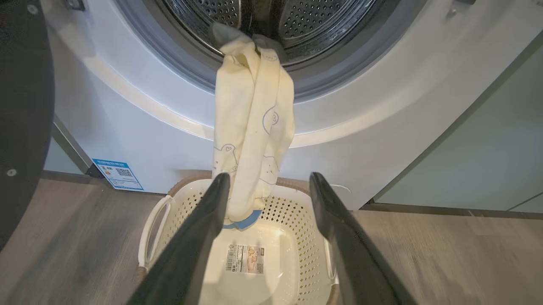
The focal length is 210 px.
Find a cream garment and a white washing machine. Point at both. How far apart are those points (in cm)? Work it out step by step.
Cream garment: pixel (255, 86), depth ≈ 26.7 cm
White washing machine: pixel (395, 62), depth ≈ 24.7 cm
Offset across the image ≈ 17.4 cm
Depth offset = 26.7 - 24.7 = 2.0 cm
Straight-line distance = √(offset across the image² + depth offset²) = √(17.4² + 2.0²) = 17.5 cm
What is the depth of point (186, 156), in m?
0.372
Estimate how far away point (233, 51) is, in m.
0.313
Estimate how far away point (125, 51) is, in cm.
24.6
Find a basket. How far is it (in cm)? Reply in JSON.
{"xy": [295, 281], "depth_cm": 42.0}
